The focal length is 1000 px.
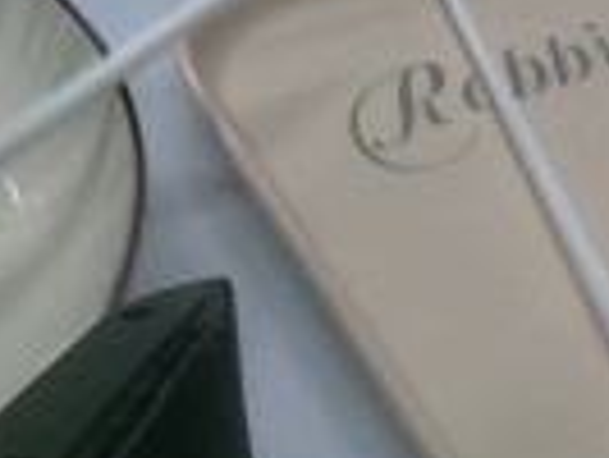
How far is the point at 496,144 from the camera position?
0.224 metres

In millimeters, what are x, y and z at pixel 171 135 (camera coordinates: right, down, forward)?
(-27, -20, 226)

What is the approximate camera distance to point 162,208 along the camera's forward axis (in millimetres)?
213

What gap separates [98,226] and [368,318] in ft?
0.168

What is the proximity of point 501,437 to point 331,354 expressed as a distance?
0.036m

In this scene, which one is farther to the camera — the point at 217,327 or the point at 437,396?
the point at 437,396

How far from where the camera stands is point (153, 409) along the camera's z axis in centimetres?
8.1

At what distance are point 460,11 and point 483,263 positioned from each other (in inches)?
3.11

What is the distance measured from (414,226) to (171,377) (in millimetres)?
128

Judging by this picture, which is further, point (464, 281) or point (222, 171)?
point (222, 171)

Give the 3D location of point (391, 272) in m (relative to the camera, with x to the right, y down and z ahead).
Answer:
(0.018, 0.009, 0.200)

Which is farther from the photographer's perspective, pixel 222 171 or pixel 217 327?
pixel 222 171

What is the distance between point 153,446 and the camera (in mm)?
80

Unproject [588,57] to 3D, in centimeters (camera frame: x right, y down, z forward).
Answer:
(7.1, -4.4, 24.4)

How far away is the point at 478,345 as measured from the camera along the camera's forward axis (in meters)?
0.188

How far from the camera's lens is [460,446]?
0.570ft

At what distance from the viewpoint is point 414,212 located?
0.210 metres

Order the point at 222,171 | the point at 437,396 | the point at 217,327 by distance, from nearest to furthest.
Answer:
the point at 217,327
the point at 437,396
the point at 222,171

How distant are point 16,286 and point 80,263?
0.050ft

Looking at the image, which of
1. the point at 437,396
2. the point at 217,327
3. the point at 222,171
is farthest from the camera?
the point at 222,171

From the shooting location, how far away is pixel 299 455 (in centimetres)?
17.6

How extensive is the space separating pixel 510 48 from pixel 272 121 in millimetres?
64

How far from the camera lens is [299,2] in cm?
25.2
